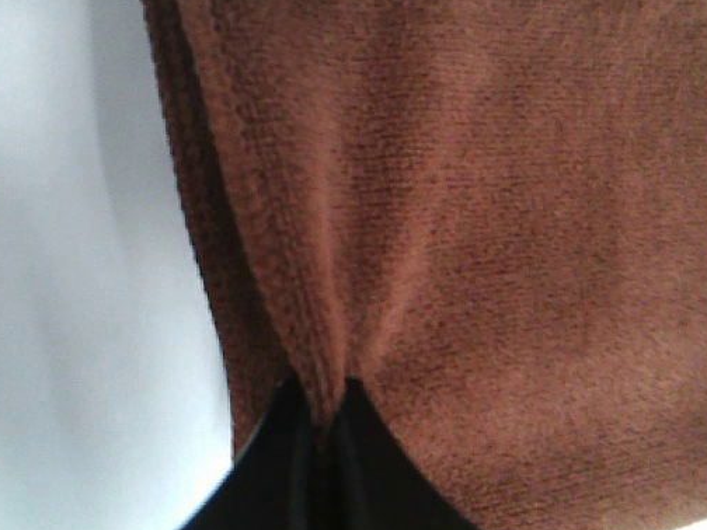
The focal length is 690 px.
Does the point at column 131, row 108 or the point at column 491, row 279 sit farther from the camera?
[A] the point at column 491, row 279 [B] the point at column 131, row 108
A

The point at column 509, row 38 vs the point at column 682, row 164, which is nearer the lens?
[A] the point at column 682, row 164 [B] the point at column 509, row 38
B

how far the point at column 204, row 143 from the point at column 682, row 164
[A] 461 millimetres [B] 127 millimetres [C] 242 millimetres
B

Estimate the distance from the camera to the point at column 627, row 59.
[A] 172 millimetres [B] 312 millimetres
A

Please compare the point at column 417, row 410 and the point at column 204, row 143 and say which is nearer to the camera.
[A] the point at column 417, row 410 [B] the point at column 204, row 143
B

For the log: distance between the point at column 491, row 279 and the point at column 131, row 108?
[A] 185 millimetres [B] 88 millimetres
B

